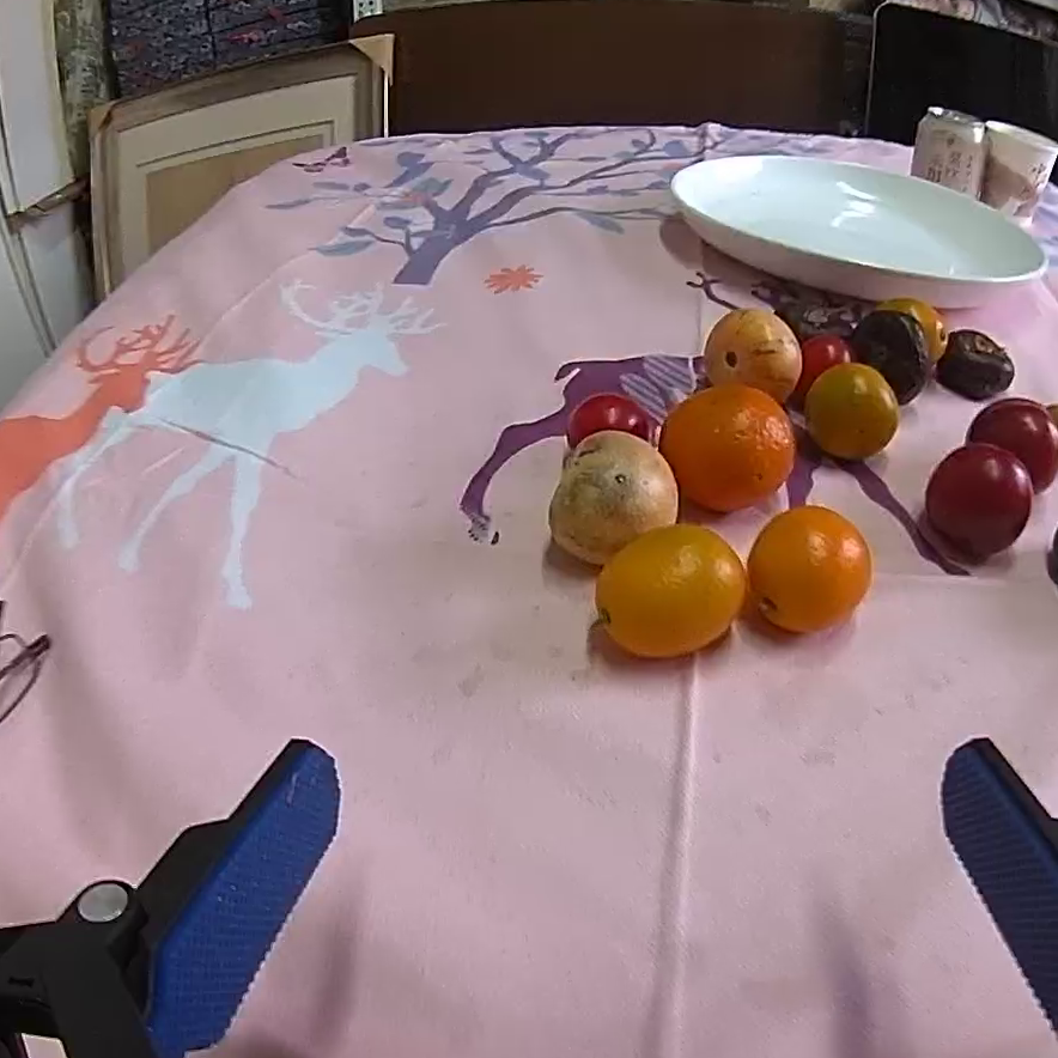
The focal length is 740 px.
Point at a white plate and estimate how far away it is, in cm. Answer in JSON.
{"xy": [838, 226], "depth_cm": 48.5}
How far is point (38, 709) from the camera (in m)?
0.17
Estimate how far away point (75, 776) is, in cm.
15.5
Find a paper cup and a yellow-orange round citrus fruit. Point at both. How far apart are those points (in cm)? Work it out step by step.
Paper cup: at (1017, 172), depth ~ 52.3 cm
Yellow-orange round citrus fruit: at (672, 594), depth ~ 19.4 cm
Offset across the image ~ 46.8 cm
Depth offset = 52.3 - 19.4 = 32.9 cm
Straight-line distance = sqrt(offset across the image**2 + depth offset**2) = sqrt(46.8**2 + 32.9**2) = 57.2 cm
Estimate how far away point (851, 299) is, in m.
0.40
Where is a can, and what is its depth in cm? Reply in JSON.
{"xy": [950, 140], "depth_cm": 51.7}
